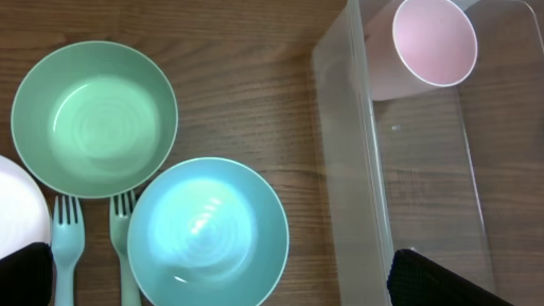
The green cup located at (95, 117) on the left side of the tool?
Yes.

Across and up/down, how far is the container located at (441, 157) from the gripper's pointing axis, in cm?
Right by 22.4 cm, down by 9.9 cm.

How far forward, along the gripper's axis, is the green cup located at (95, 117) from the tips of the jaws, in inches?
~8.1 in.

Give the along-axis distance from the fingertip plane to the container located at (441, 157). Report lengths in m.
~0.235 m.

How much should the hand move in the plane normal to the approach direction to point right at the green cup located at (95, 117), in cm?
Left by 11.0 cm, down by 4.3 cm.

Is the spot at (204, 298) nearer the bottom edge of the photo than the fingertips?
Yes.

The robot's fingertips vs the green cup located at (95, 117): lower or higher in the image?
Lower.

